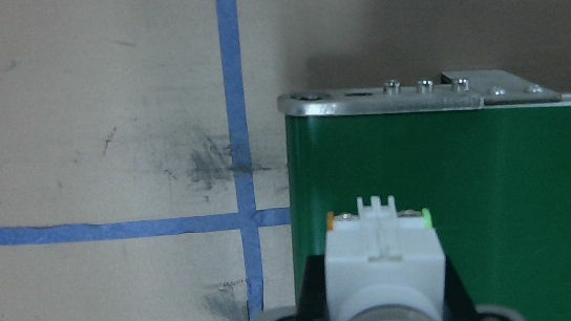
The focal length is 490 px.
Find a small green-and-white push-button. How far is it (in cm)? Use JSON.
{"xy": [380, 260], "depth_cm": 11.9}
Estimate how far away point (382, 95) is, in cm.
19.8
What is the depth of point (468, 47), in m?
0.262
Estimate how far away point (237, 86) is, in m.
0.260
